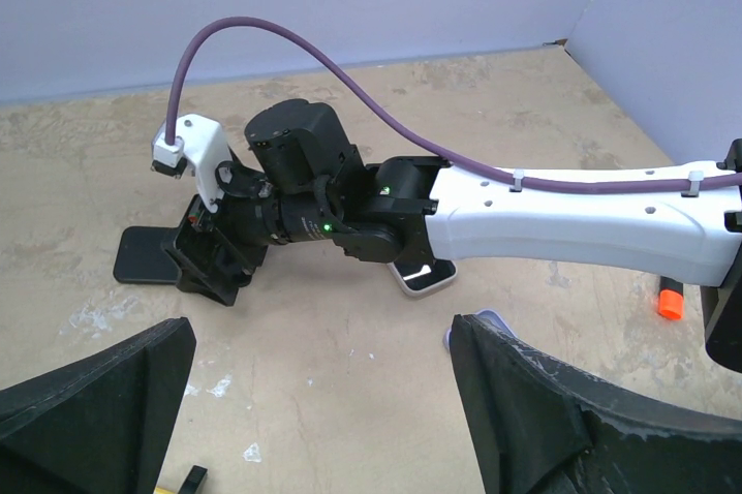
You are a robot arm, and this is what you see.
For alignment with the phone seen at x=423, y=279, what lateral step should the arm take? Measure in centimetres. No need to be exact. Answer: 10 cm to the right
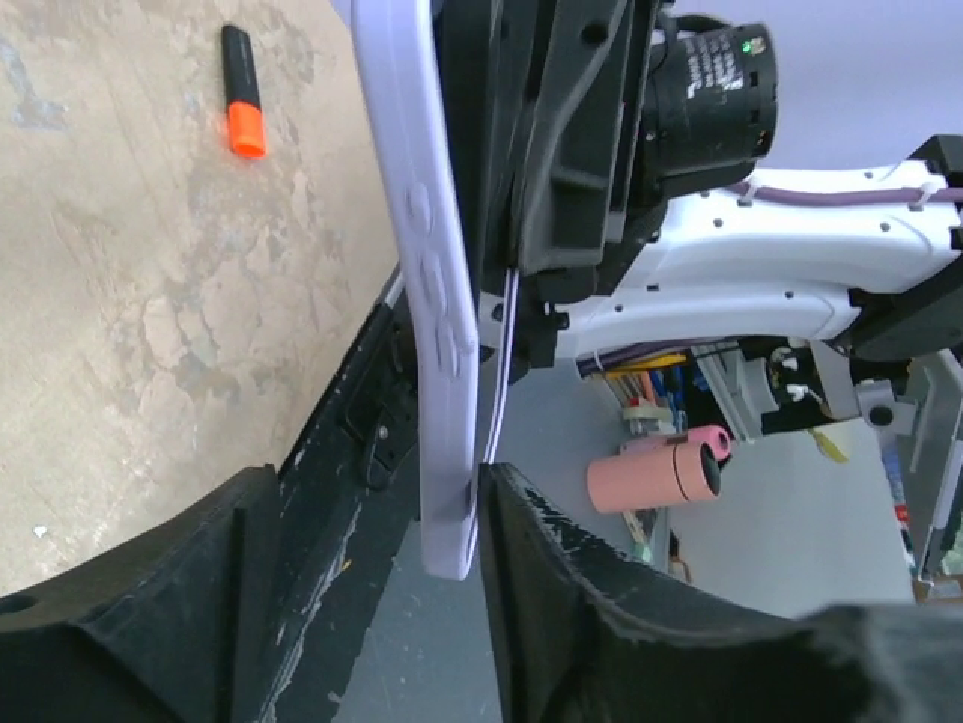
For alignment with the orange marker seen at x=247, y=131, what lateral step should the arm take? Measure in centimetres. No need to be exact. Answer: 11 cm to the left
